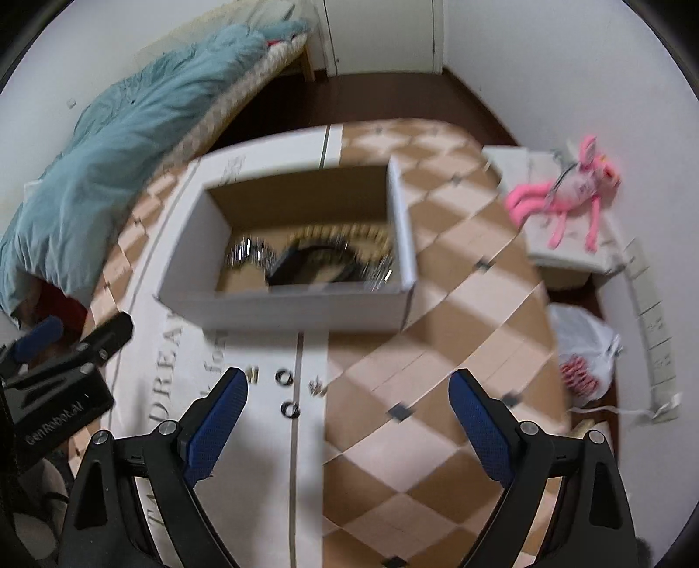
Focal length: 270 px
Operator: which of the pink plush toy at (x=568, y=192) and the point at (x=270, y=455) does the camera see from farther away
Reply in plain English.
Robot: Seen from the camera, of the pink plush toy at (x=568, y=192) and the point at (x=270, y=455) the further one is the pink plush toy at (x=568, y=192).
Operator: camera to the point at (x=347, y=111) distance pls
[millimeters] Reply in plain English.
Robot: From where the picture was taken, the point at (x=347, y=111) is about 1255 mm away.
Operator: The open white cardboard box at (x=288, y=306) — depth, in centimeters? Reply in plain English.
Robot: Seen from the camera, the open white cardboard box at (x=288, y=306) lies at a depth of 16.6 cm.
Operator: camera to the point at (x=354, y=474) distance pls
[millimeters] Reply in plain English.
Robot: The camera sees the point at (x=354, y=474) at a depth of 159 mm.
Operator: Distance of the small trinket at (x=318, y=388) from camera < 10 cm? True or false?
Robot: false
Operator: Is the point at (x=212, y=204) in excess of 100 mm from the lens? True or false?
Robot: true
